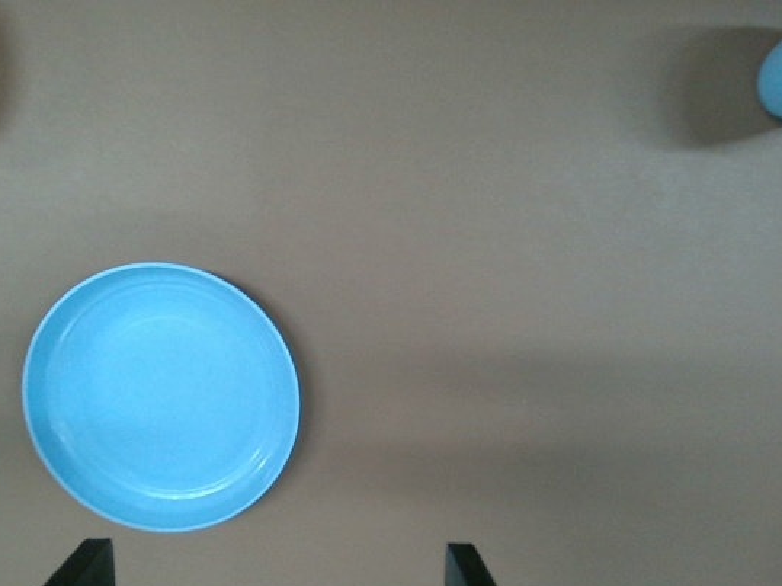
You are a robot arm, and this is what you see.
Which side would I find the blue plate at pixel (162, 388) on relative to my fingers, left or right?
left
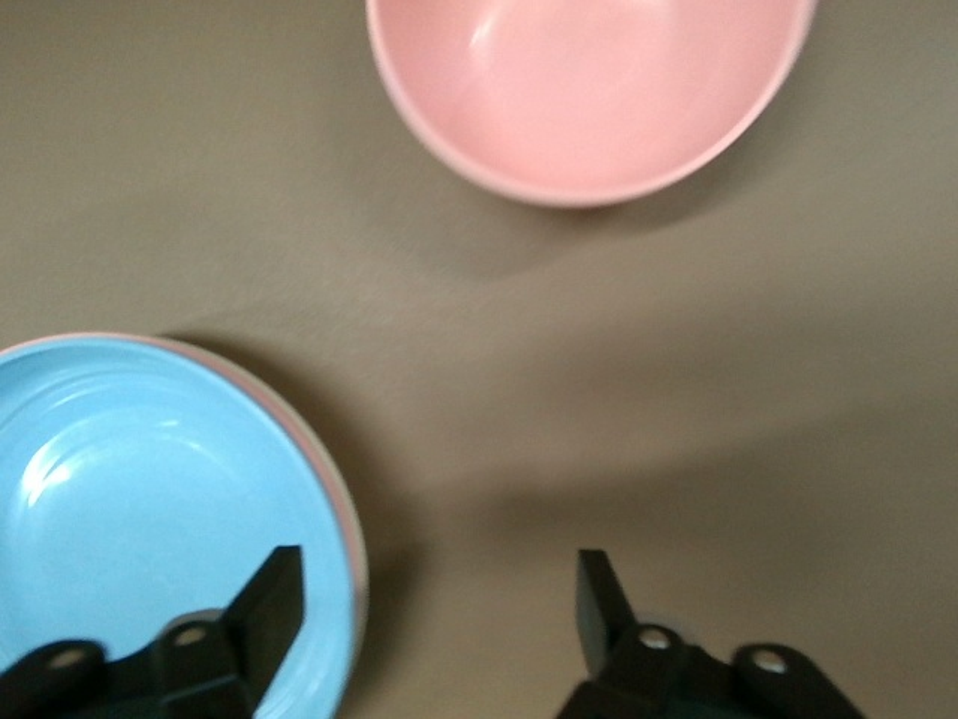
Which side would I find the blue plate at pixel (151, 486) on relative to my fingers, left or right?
left
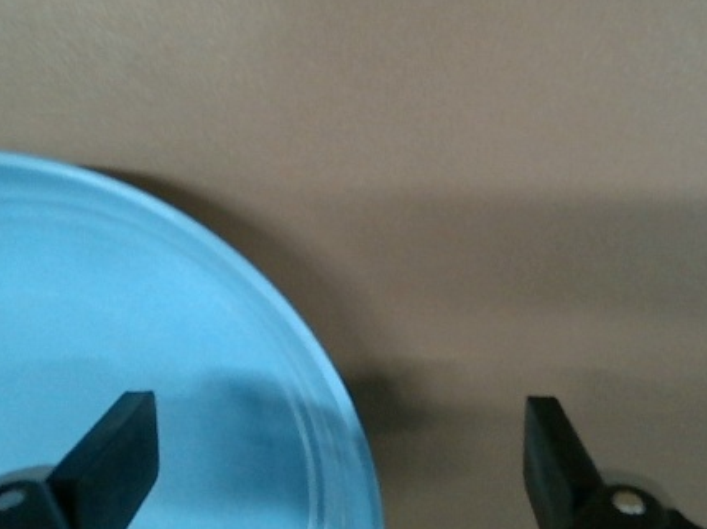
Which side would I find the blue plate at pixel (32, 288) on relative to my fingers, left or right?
left
